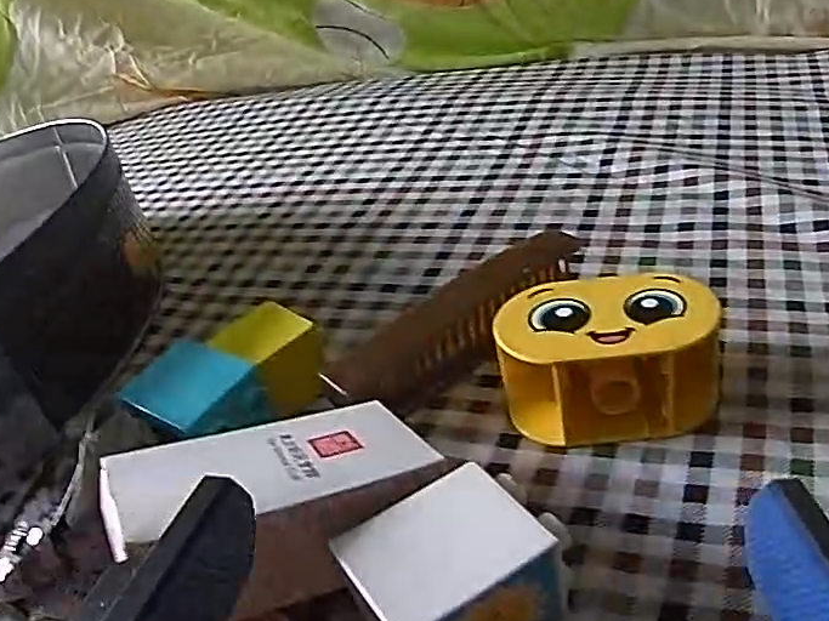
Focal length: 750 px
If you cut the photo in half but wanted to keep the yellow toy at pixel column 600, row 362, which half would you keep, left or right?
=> right
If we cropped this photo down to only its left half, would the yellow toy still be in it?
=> no
